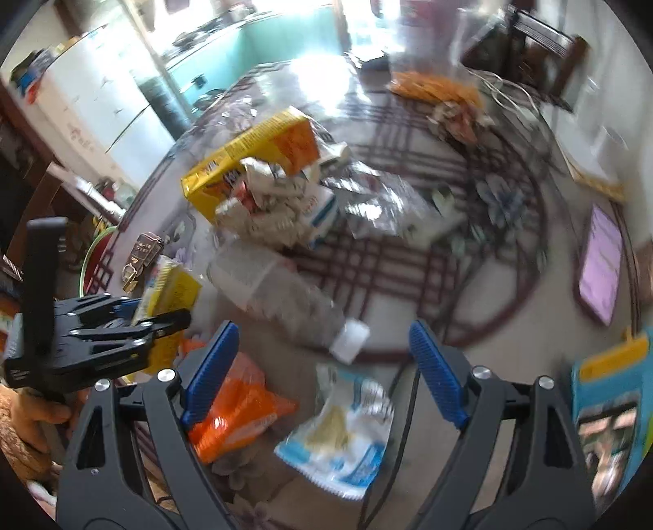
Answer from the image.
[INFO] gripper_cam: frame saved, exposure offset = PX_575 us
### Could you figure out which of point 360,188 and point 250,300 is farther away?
point 360,188

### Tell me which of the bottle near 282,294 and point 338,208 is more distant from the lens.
point 338,208

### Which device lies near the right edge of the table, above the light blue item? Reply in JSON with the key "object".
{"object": "smartphone"}

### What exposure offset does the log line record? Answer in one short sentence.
The log line records an exposure offset of PX_575 us.

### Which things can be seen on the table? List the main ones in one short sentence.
The table holds a clear plastic bottle, a yellow box, crumpled wrappers, an orange packet, a white and blue packet, a phone and some cables.

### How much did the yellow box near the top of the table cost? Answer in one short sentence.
The photo can't tell me what the yellow box cost.

